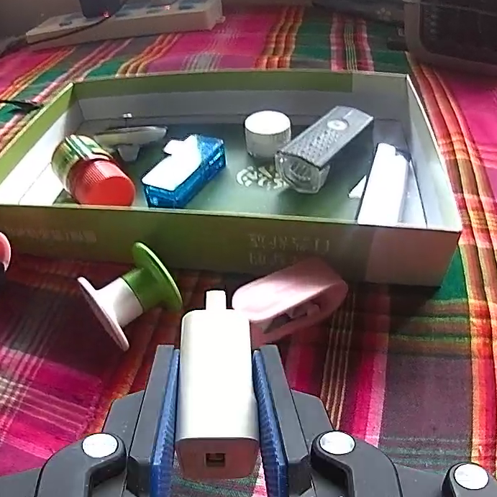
The breadth of the white charger plug located at x=216, y=439 is about 1.8 cm.
Between the green box located at x=372, y=250 and the white charger plug located at x=216, y=439, the one that comes first in depth is the white charger plug.
